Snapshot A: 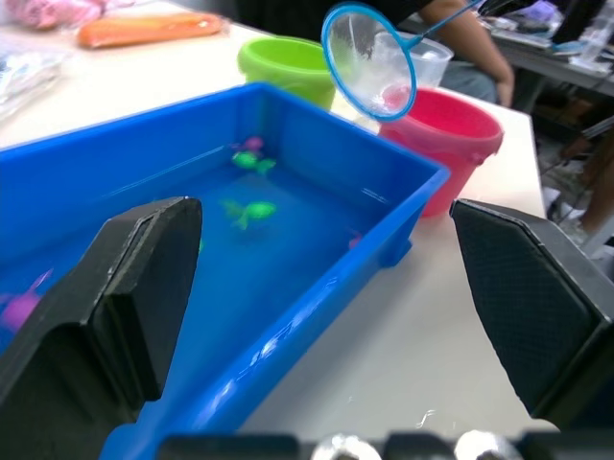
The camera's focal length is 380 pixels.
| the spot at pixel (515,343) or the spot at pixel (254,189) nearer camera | the spot at pixel (515,343) |
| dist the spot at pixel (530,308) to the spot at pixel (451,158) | 24.9 cm |
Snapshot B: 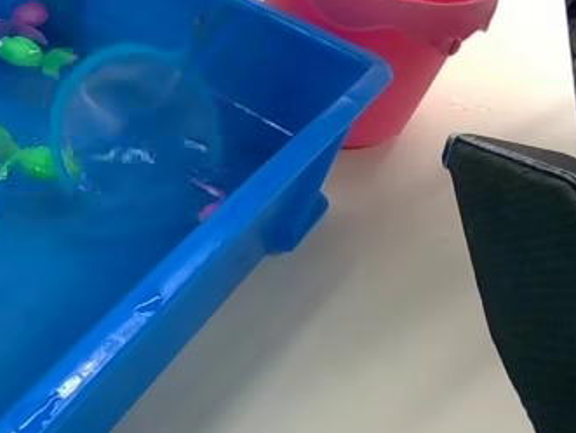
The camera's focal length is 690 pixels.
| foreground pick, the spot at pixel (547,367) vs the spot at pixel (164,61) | the spot at pixel (547,367) |
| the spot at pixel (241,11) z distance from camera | 27.2 cm |
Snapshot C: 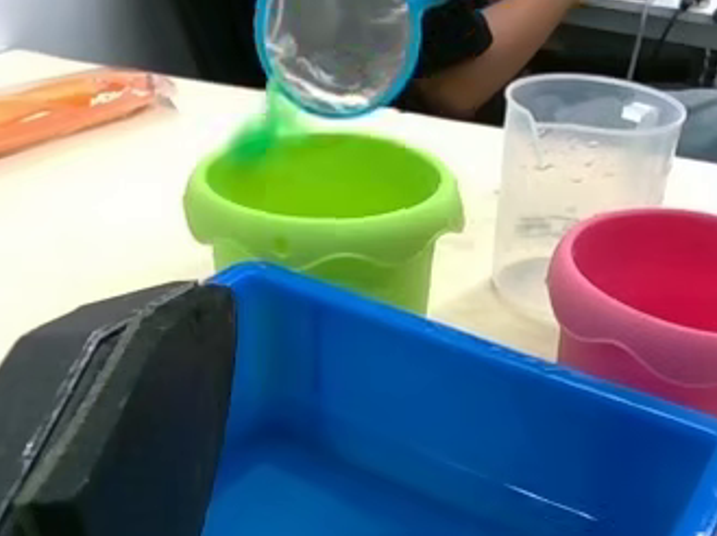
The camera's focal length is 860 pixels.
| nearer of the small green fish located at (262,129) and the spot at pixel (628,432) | the spot at pixel (628,432) |
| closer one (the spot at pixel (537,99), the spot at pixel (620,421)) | the spot at pixel (620,421) |
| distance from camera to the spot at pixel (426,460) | 31.5 cm |
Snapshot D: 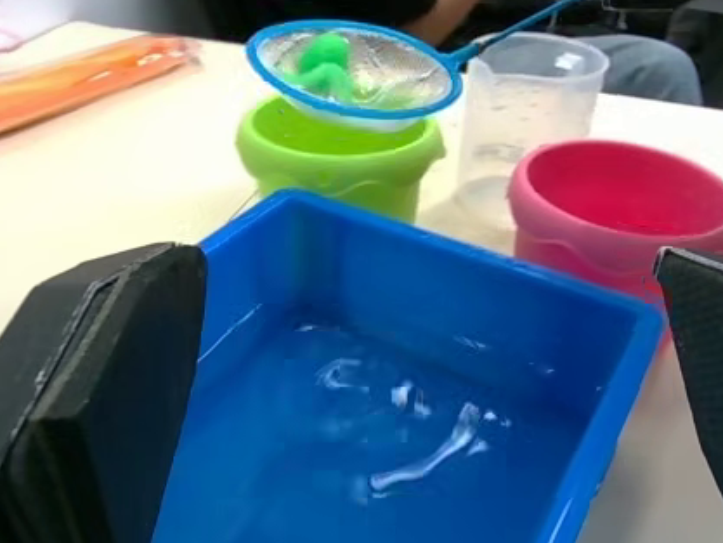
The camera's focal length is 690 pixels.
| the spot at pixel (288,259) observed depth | 34.5 cm |
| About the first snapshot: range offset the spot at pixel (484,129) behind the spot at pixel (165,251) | 26.7 cm |
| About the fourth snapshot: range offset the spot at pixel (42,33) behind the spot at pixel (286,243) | 50.0 cm |
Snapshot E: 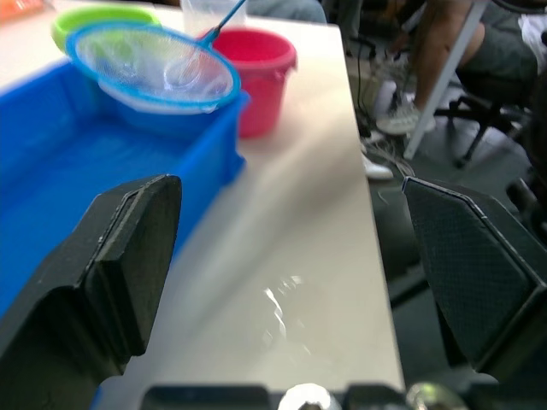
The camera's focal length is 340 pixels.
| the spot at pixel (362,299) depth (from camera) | 24.9 cm |
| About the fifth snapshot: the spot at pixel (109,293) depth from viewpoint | 6.0 cm |
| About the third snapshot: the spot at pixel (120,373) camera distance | 7.0 cm |
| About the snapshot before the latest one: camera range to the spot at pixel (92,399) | 6.1 cm |
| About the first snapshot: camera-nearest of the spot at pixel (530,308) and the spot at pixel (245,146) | the spot at pixel (530,308) |
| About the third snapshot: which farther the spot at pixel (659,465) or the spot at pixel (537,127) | the spot at pixel (537,127) |
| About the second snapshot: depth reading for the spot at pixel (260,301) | 25.6 cm |
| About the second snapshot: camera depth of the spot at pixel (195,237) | 18.1 cm |
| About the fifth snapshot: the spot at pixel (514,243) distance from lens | 6.1 cm |
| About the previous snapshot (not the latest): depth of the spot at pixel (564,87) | 42.1 cm |
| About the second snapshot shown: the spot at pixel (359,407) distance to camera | 23.7 cm |
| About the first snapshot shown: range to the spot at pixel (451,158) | 29.6 cm |
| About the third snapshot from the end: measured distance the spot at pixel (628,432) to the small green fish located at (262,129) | 23.1 cm |
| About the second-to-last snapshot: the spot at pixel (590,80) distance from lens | 41.6 cm |
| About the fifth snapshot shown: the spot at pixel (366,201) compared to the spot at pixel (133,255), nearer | the spot at pixel (133,255) |
